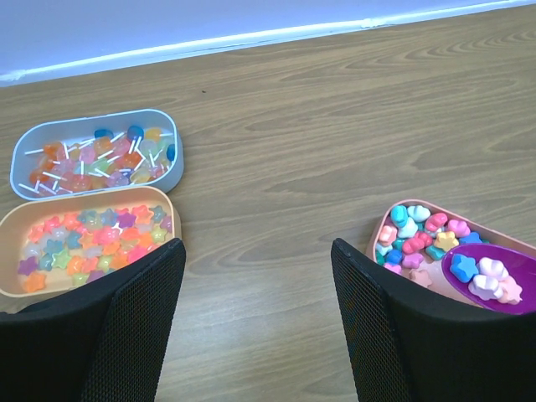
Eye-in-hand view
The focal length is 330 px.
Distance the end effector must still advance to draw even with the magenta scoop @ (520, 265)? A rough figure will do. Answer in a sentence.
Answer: Along the gripper's pointing direction, the magenta scoop @ (520, 265) lies ahead of the fingertips by 6 centimetres.
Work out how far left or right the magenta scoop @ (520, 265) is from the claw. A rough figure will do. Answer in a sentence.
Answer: Laterally, the magenta scoop @ (520, 265) lies away from the gripper tips by 22 centimetres right.
